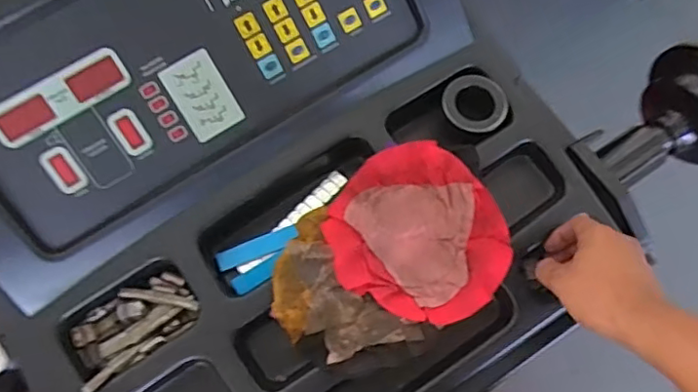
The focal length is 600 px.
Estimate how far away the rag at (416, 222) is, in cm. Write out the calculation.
Edge pixels: (345, 185), (493, 298)
Real span ≈ 17.1 cm
Apparent span = √((493 - 345)² + (298 - 185)²) = 186 px
Depth = focal length × real span / apparent span = 600 × 17.1 / 186 = 55.2 cm
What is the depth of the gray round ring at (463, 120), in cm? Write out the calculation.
Edge pixels: (441, 104), (509, 104)
Real span ≈ 6.7 cm
Apparent span = 509 - 441 = 68 px
Depth = focal length × real span / apparent span = 600 × 6.7 / 68 = 59.1 cm
